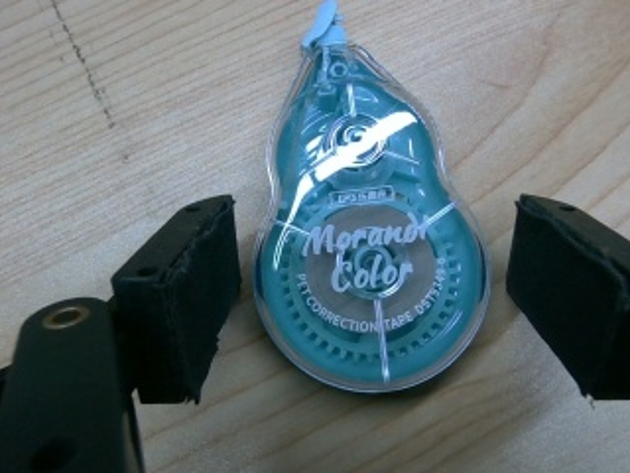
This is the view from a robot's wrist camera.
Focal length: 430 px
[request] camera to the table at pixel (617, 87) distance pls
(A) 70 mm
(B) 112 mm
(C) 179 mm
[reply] (B)
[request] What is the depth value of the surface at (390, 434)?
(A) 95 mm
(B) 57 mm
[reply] (A)
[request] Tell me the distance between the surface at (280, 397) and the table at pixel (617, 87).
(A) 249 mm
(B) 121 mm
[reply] (B)
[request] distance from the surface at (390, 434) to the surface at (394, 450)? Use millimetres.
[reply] 3 mm
